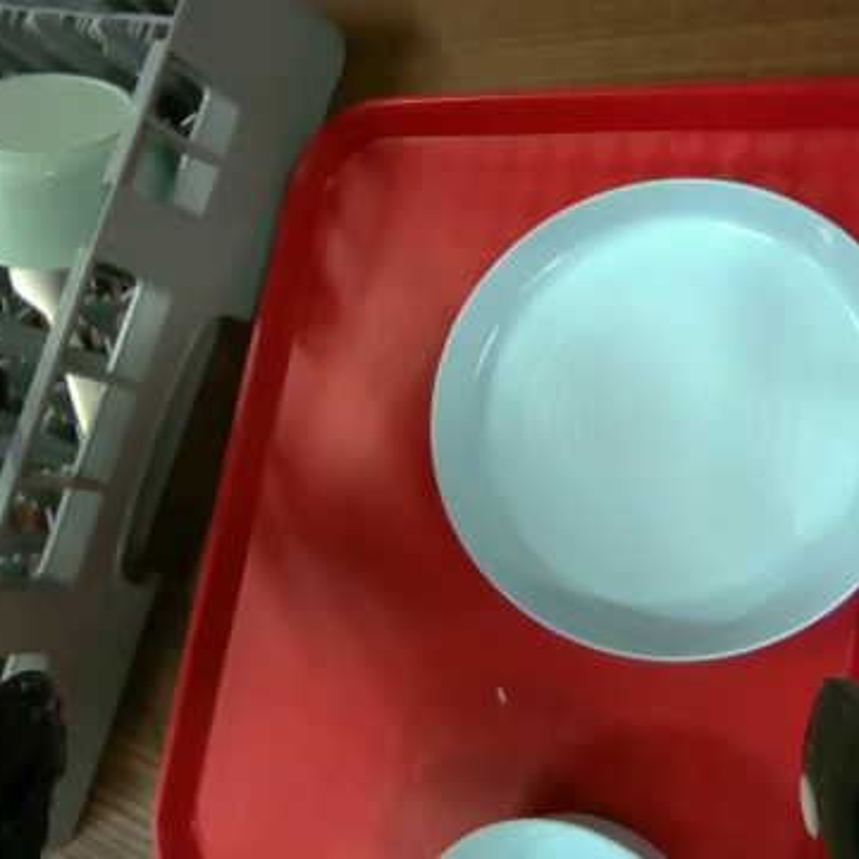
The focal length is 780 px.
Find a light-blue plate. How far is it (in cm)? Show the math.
Location: (683, 402)
Opposite edges: (507, 595), (857, 244)
Apparent size = sqrt((857 - 507)^2 + (595 - 244)^2) = 496 px
Actual size ≈ 18.6 cm
Distance from the camera = focal length * actual size / apparent size = 780 * 18.6 / 496 = 29.3 cm
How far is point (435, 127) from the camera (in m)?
0.371
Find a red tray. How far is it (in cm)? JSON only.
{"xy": [397, 719], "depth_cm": 34.3}
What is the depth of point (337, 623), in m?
0.362
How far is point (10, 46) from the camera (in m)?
0.433
